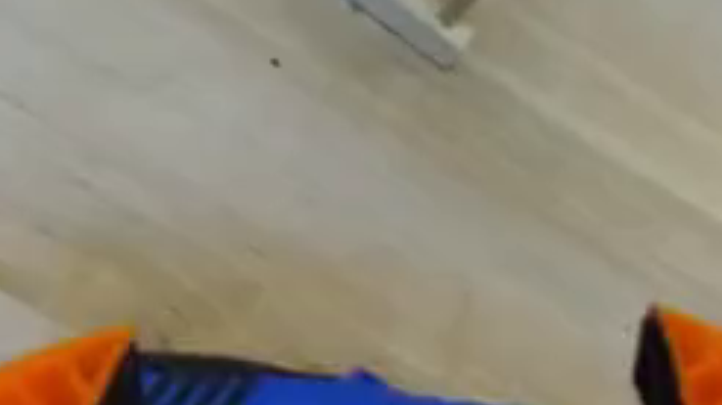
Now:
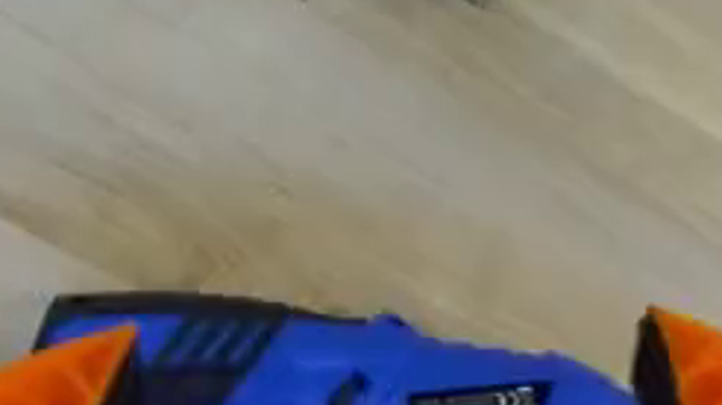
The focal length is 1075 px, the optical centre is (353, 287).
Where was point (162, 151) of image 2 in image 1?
[139, 214]
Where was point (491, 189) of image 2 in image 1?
[461, 248]
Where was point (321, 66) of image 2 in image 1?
[293, 130]
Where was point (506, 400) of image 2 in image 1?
out of view
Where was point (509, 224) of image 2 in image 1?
[478, 282]
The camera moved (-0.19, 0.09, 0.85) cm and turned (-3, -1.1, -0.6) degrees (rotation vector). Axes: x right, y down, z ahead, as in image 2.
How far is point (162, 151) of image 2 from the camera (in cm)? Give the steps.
Match in image 1: (139, 214)
Lens distortion: small
With the camera's turn undone = (139, 214) rotated by (3, 1.1, 0.6) degrees = (160, 155)
Shift in y = 155 - 151 = 4 px, too small to triangulate
Depth ≈ 35.9 cm
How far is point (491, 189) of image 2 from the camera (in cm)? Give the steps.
Match in image 1: (461, 248)
Lens distortion: small
With the camera's turn undone = (461, 248) rotated by (3, 1.1, 0.6) degrees = (483, 193)
Shift in x = 483 - 491 = -8 px, too small to triangulate
Depth ≈ 40.7 cm
